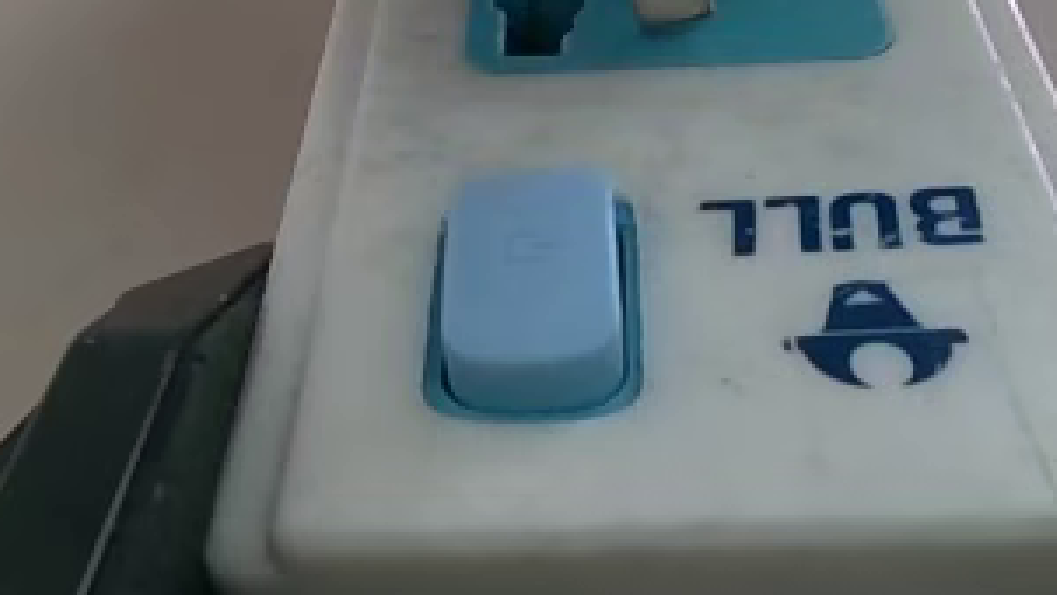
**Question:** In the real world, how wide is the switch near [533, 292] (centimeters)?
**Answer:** Something like 1.2 cm.

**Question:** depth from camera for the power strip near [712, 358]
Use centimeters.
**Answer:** Approximately 8.3 cm.

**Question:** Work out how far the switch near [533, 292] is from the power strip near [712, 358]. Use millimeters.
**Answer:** Somewhere around 11 mm.

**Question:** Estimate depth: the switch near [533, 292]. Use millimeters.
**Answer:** Roughly 84 mm from the viewpoint.

